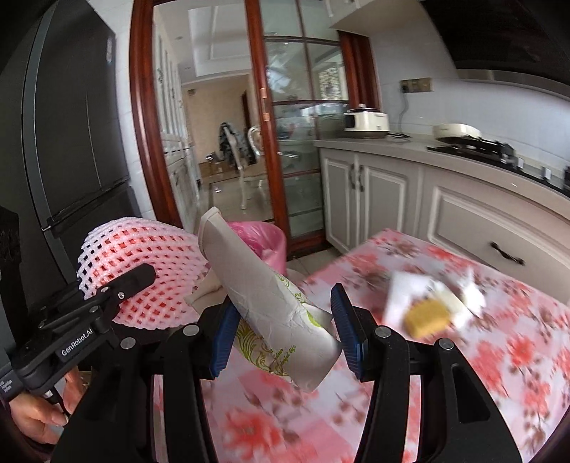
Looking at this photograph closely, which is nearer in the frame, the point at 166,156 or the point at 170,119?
the point at 166,156

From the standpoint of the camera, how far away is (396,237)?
508mm

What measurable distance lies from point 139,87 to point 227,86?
472.5 centimetres

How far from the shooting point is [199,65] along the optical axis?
3.09 meters

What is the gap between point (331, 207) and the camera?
4.350ft

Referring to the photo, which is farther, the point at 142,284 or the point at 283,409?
the point at 283,409

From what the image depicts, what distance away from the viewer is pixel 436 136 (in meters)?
0.73

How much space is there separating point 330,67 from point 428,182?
1.19 m

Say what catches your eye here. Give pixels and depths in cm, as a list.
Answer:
- pink-lined bin (260, 237): 52.1 cm
- paper bag (271, 306): 9.6 cm

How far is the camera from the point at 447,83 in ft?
2.35

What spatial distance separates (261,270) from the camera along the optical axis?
4.09 inches

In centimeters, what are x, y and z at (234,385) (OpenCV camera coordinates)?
(-7.0, 19.7, 23.4)

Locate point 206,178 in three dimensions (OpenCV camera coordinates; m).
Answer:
(-1.935, -1.337, 4.857)

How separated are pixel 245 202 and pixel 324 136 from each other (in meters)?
1.52

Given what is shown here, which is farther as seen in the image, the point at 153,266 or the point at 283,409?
the point at 283,409

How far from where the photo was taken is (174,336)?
69mm

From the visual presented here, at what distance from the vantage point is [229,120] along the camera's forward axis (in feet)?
16.16

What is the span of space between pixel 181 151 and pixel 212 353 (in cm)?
259.5
